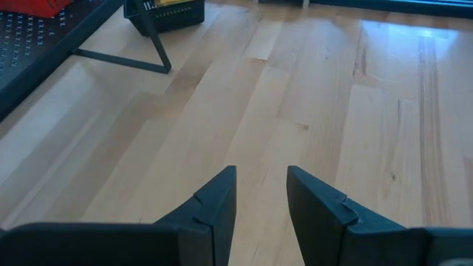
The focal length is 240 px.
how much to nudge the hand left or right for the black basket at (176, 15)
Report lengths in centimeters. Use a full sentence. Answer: To line the gripper up with the black basket at (176, 15), it needs to move 13.1 cm left.
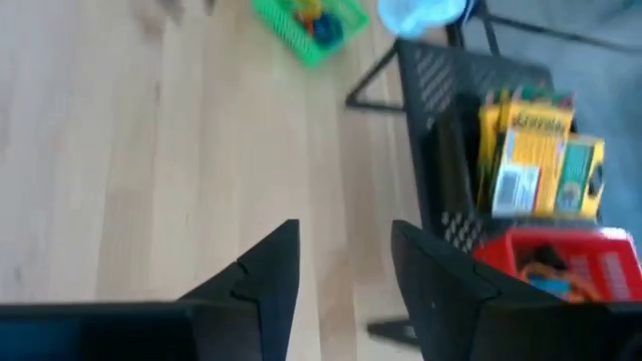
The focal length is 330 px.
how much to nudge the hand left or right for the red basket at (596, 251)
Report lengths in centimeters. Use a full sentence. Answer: To line the gripper up with the red basket at (596, 251), it needs to move 24.8 cm right.
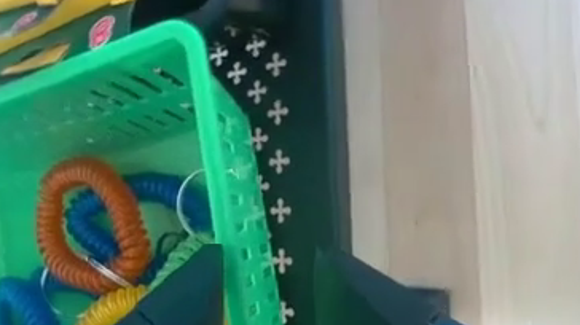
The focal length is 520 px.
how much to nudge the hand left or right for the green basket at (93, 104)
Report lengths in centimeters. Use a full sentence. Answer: To line the gripper up with the green basket at (93, 104), it needs to move 4.6 cm left.
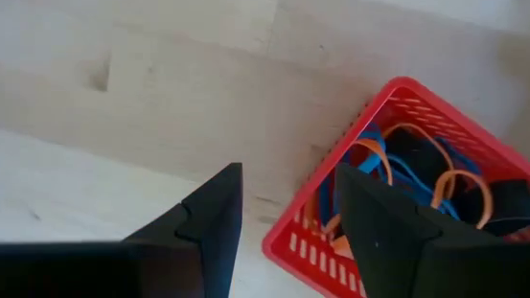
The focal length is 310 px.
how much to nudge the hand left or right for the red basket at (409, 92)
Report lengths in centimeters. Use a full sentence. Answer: To line the gripper up with the red basket at (409, 92), it needs to move 5.5 cm right.
